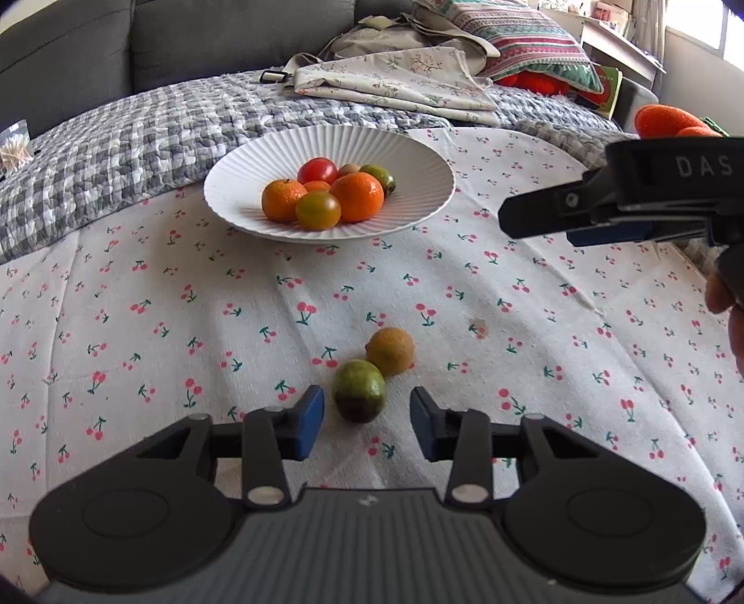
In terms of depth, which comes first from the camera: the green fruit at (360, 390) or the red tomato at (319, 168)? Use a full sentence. Of the two, the green fruit at (360, 390) and the red tomato at (319, 168), the one nearest the camera is the green fruit.
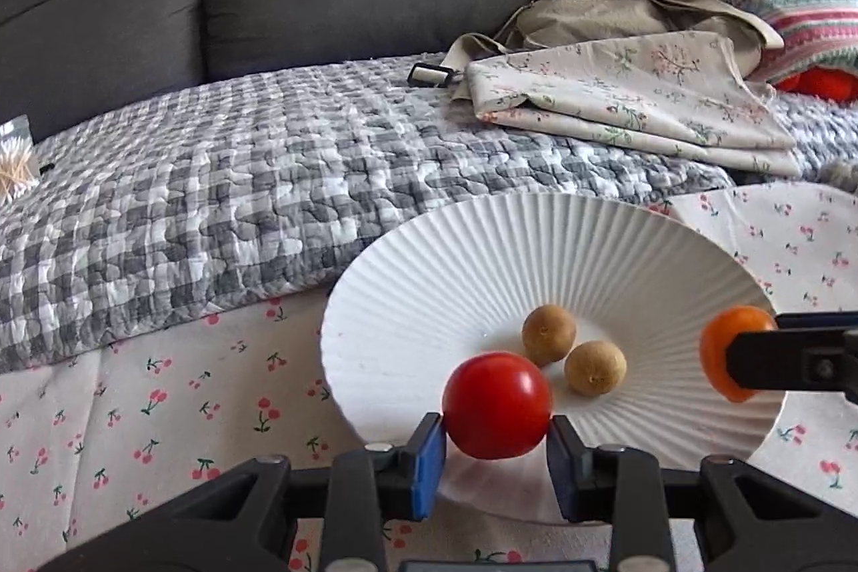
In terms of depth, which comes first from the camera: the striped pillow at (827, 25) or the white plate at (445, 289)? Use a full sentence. Of the two, the striped pillow at (827, 25) and the white plate at (445, 289), the one nearest the camera is the white plate.
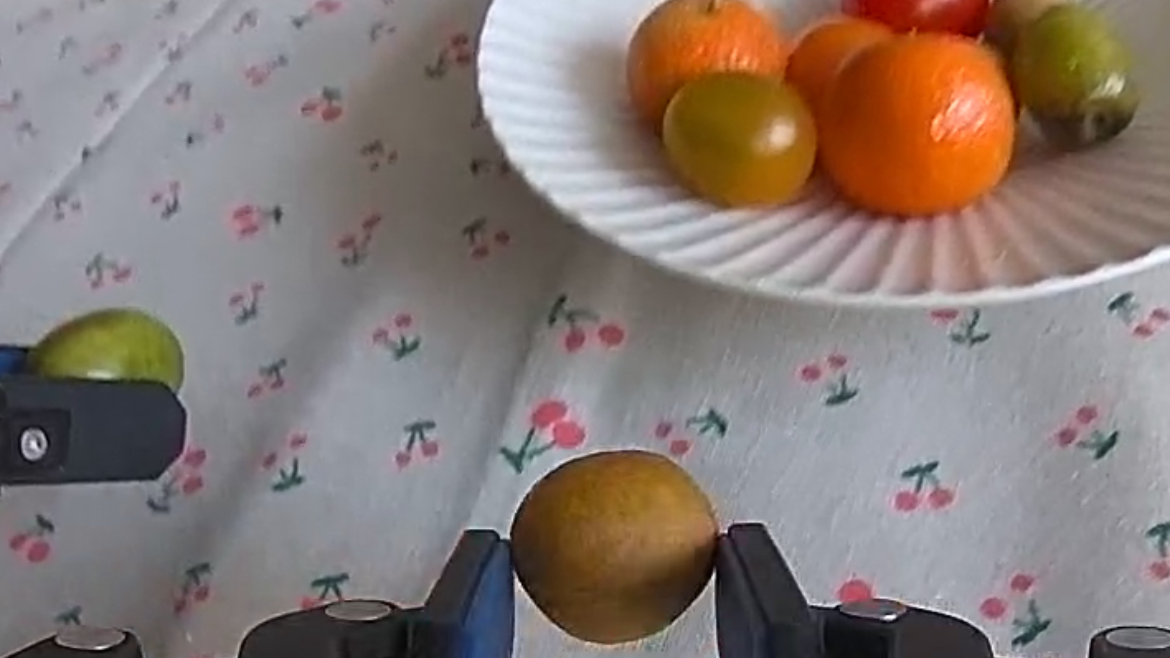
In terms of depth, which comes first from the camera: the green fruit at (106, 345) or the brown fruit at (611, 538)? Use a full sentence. Of the two, the green fruit at (106, 345) and the brown fruit at (611, 538), the one nearest the camera is the brown fruit.
